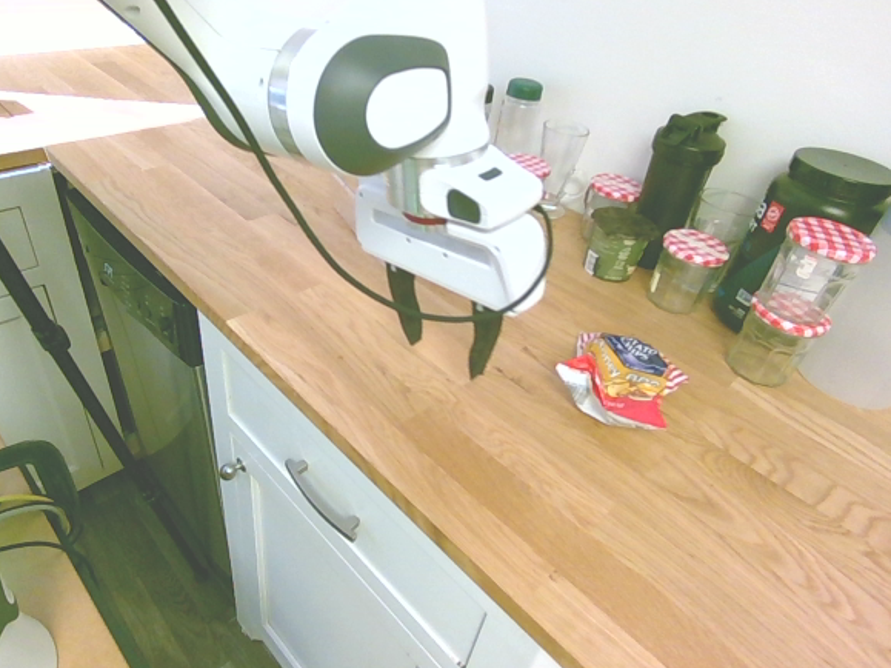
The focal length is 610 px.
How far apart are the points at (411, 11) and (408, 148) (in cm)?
8.5
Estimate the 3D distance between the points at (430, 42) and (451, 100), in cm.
4.0
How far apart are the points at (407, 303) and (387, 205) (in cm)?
10.6
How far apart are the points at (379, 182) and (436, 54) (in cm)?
17.5
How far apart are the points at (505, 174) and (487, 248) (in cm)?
5.8
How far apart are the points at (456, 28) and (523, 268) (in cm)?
17.6
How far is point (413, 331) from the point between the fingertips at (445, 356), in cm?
4.3
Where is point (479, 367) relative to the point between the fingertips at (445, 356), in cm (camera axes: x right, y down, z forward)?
2.8, 0.8, -4.3
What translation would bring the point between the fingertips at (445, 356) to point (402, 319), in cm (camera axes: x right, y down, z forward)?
-4.3, -3.7, 0.8
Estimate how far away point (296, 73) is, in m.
0.37
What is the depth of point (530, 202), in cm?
45.9
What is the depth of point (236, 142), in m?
0.46
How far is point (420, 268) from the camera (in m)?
0.55
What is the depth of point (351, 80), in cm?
35.4
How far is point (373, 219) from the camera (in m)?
0.57
